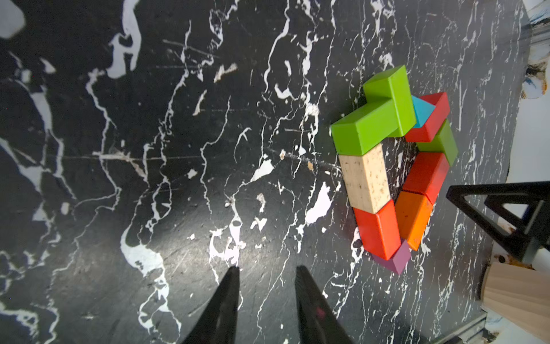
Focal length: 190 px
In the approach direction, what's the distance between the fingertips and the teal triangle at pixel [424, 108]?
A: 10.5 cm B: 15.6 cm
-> B
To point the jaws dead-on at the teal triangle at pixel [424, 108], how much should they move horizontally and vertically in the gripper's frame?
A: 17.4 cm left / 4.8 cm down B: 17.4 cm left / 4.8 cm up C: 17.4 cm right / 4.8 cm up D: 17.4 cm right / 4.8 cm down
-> C
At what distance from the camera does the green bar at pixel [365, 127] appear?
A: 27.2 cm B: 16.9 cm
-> B
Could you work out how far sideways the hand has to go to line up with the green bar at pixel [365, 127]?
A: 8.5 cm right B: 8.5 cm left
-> A
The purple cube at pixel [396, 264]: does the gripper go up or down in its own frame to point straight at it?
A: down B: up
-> A
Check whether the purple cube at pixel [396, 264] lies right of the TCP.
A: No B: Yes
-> B
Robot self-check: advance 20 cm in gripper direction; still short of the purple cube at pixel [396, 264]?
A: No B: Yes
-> A
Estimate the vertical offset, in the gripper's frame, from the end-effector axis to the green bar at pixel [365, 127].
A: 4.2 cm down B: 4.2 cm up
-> B
